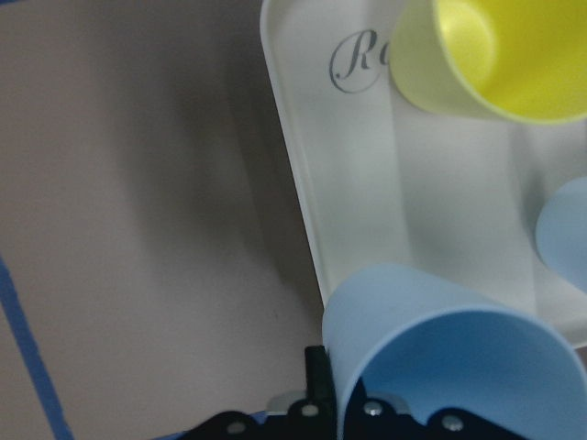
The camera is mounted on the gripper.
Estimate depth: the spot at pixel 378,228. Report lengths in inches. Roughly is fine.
9 in.
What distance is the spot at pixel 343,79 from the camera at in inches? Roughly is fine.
8 in.
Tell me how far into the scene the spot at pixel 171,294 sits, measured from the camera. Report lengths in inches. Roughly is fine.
9 in.
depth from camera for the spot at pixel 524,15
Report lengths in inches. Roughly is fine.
7 in.
